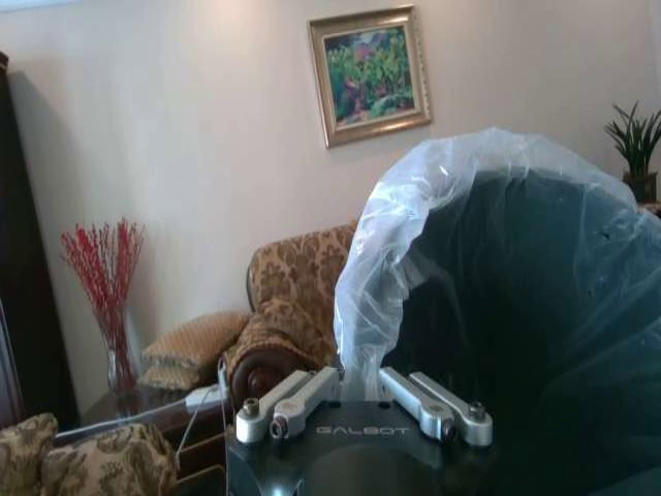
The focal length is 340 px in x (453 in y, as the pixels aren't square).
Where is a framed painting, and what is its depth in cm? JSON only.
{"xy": [370, 72], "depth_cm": 243.8}
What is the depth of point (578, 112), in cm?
278.2
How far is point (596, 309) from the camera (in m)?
0.26
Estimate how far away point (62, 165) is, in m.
2.08
